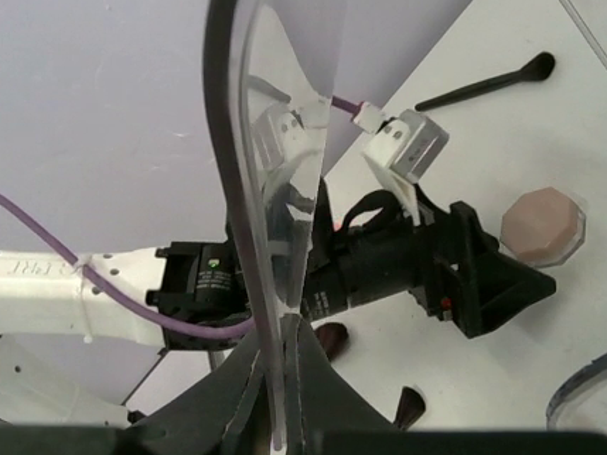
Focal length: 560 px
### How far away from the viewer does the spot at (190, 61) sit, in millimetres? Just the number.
752

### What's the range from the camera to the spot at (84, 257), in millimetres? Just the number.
423

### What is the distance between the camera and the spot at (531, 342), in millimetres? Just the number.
445

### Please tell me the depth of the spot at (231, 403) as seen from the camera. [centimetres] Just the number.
8.5

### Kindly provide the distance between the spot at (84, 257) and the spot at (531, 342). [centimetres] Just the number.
36.1

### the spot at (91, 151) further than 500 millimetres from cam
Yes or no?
yes

